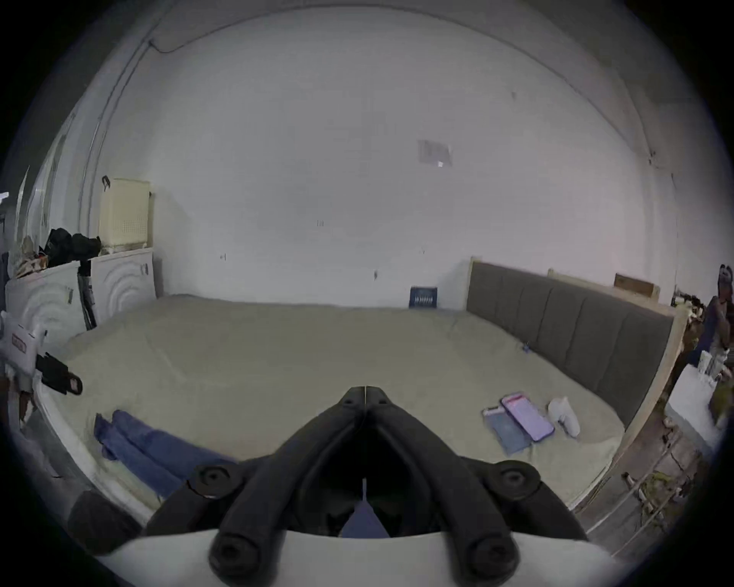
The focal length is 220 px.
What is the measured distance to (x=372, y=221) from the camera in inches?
47.29

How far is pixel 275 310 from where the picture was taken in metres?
1.075

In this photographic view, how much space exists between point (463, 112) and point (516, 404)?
1.681 metres

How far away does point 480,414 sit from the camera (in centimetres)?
41.7

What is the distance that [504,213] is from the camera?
1.242m

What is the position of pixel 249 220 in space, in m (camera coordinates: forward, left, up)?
(1.134, 0.703, 0.441)

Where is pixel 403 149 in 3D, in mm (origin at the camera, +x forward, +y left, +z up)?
(1111, -216, 864)

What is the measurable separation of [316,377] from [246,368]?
0.681 feet

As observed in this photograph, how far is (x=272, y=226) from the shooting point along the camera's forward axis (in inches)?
45.51

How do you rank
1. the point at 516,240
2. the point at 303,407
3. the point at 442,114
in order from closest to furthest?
the point at 303,407, the point at 442,114, the point at 516,240

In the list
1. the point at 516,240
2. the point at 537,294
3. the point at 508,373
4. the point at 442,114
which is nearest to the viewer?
the point at 508,373

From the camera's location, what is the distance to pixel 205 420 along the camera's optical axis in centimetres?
32.0

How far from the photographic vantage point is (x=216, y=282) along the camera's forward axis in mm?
1193

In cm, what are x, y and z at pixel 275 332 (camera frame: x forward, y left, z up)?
(80.0, 36.3, -15.1)

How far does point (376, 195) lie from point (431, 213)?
346 millimetres

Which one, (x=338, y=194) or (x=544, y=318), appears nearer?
(x=544, y=318)

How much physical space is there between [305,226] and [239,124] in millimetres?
882

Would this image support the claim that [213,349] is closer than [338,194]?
Yes

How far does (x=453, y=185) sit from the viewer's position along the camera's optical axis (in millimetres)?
1183

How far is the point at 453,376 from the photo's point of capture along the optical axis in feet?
1.876

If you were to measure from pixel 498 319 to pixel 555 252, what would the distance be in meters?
1.138

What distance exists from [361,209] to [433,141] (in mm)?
649

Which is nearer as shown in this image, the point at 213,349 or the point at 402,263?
the point at 213,349
